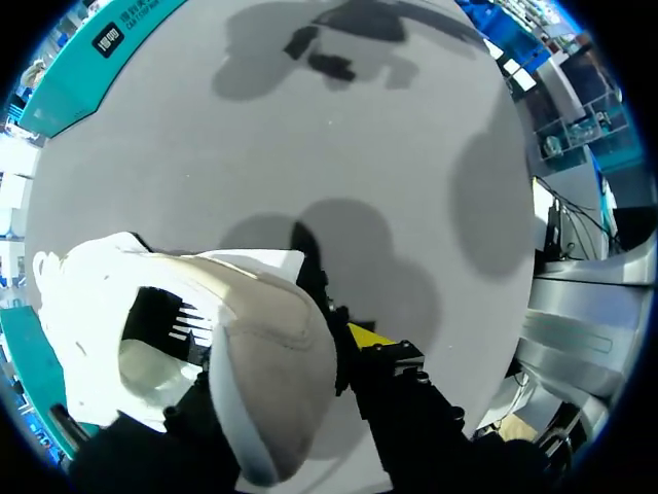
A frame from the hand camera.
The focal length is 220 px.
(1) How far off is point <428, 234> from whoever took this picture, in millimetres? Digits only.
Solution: 154
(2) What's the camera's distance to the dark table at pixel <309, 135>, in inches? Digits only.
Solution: 5.9
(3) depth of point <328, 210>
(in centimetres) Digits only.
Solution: 15.0
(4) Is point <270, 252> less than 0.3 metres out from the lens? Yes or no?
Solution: yes
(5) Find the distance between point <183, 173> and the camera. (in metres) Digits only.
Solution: 0.143
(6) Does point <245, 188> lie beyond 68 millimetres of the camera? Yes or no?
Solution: yes
